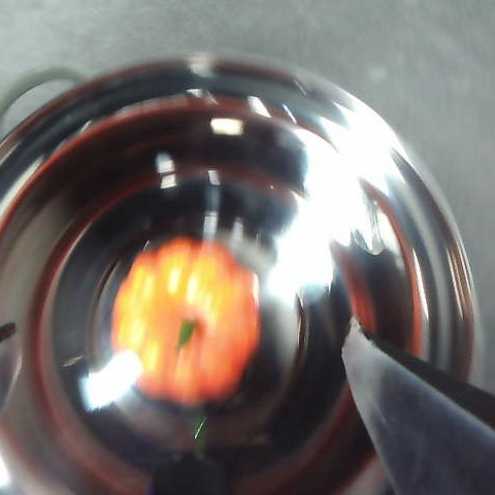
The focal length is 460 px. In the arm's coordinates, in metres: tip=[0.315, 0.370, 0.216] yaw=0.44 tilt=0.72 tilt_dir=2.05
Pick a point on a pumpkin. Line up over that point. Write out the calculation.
Pumpkin: at (186, 315)
Spot straight below the gripper: (187, 367)
Error right in the picture ≈ -0.001 m
Error up in the picture ≈ 0.025 m
Picture right, in the arm's axes = (cos(yaw), sin(yaw)) = (cos(0.44), sin(0.44)) = (0.905, 0.426)
Picture up, in the arm's axes = (-sin(yaw), cos(yaw)) = (-0.426, 0.905)
Move = error right × picture right + error up × picture up = -0.001 × (0.905, 0.426) + 0.025 × (-0.426, 0.905) = (-0.012, 0.022) m
Goal = tip + move = (0.315, 0.370) + (-0.012, 0.022) = (0.303, 0.392) m
Distance to move = √((-0.012)² + 0.022²) = 0.025 m
Lined up to begin with (within 0.02 m)? 0.025 ≥ 0.02, so no
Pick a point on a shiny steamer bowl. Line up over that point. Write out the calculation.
Shiny steamer bowl: at (261, 160)
Spot straight below the gripper: (187, 367)
Error right in the picture ≈ 0.040 m
Error up in the picture ≈ 0.114 m
Picture right, in the arm's axes = (cos(yaw), sin(yaw)) = (cos(0.44), sin(0.44)) = (0.905, 0.426)
Picture up, in the arm's axes = (-sin(yaw), cos(yaw)) = (-0.426, 0.905)
Move = error right × picture right + error up × picture up = 0.040 × (0.905, 0.426) + 0.114 × (-0.426, 0.905) = (-0.012, 0.120) m
Goal = tip + move = (0.315, 0.370) + (-0.012, 0.120) = (0.303, 0.490) m
Distance to move = √((-0.012)² + 0.120²) = 0.121 m
Lined up to begin with (within 0.02 m)? 0.121 ≥ 0.02, so no
